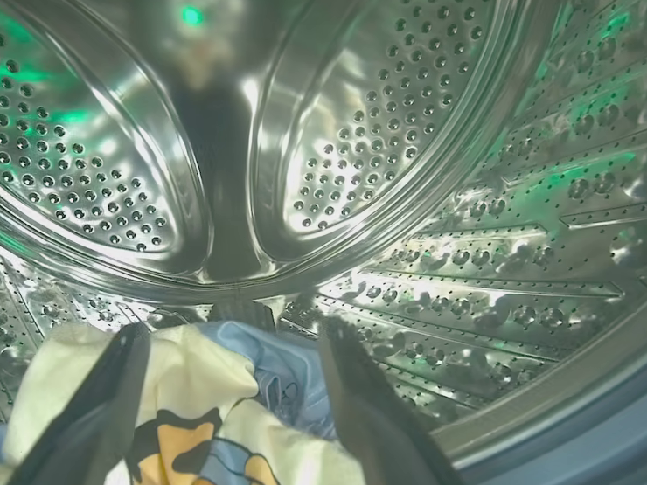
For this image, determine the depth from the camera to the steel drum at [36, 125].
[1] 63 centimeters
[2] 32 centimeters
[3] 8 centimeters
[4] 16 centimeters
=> [2] 32 centimeters
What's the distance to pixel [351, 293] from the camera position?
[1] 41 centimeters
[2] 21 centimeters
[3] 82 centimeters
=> [1] 41 centimeters
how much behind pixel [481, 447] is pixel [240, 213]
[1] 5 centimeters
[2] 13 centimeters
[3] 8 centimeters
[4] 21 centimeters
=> [4] 21 centimeters
